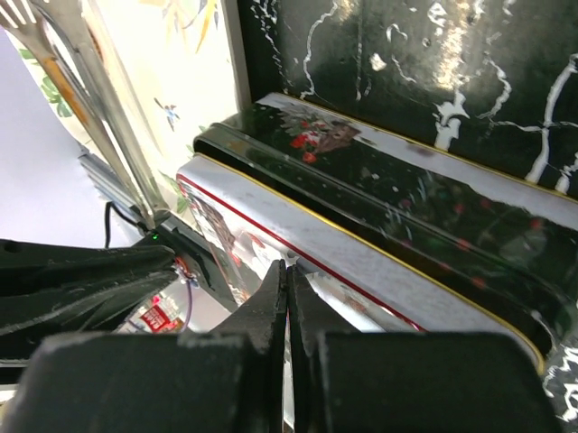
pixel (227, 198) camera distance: 15 centimetres.
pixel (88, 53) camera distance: 28 centimetres.
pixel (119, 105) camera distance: 31 centimetres.
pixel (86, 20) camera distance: 28 centimetres.
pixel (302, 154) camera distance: 15 centimetres.
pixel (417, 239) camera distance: 12 centimetres.
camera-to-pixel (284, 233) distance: 13 centimetres.
